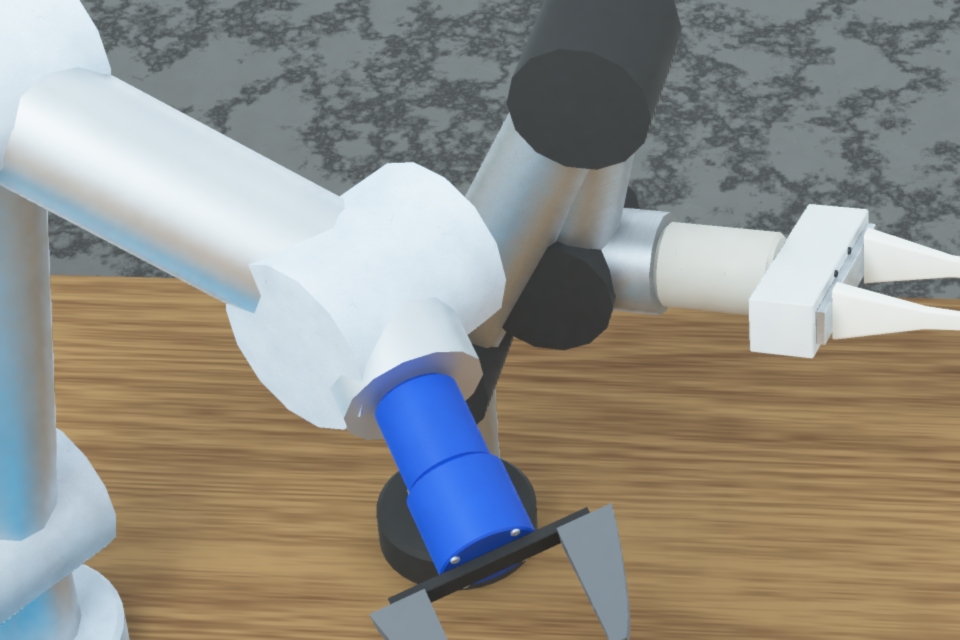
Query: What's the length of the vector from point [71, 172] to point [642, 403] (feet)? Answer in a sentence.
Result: Taking depth into account, point [71, 172] and point [642, 403] are 2.2 feet apart.
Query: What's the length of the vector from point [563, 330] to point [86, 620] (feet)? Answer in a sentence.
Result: Taking depth into account, point [563, 330] and point [86, 620] are 1.3 feet apart.
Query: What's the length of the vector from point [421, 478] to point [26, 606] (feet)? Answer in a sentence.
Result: Taking depth into account, point [421, 478] and point [26, 606] are 1.5 feet apart.
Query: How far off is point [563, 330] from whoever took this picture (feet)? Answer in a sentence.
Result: Seen from the camera, point [563, 330] lies at a depth of 5.5 feet.
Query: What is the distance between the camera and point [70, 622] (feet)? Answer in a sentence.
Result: In this image, the depth of point [70, 622] is roughly 5.7 feet.
